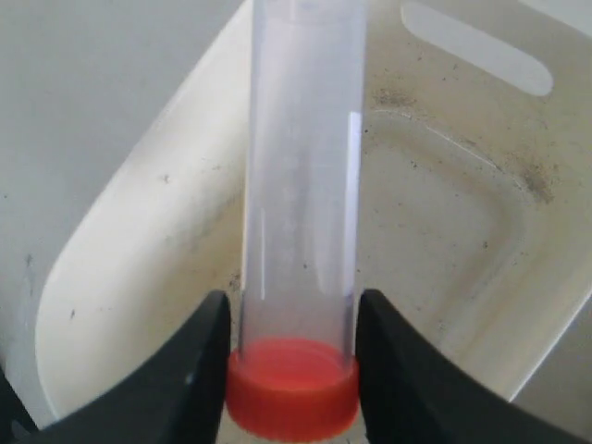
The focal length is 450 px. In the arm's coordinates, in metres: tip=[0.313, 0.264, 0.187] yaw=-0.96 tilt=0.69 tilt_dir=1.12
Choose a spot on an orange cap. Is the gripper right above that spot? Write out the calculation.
Orange cap: pixel (294, 389)
Where the gripper would land: (292, 324)
Offset right in the picture ≈ 0.008 m
Offset up in the picture ≈ -0.013 m
Picture right, in the arm's axes = (cos(yaw), sin(yaw)) = (cos(-0.96), sin(-0.96)) = (0.574, -0.819)
Picture up, in the arm's axes = (-sin(yaw), cos(yaw)) = (0.819, 0.574)
Move = offset right · picture right + offset up · picture up = 0.008 · (0.574, -0.819) + (-0.013) · (0.819, 0.574) = (-0.006, -0.014) m
Target = tip + move = (0.313, 0.264) + (-0.006, -0.014) = (0.307, 0.250) m
Length of the move = √((-0.006)² + (-0.014)²) = 0.015 m
Lined up (within 0.02 m)? 0.015 < 0.02, so yes
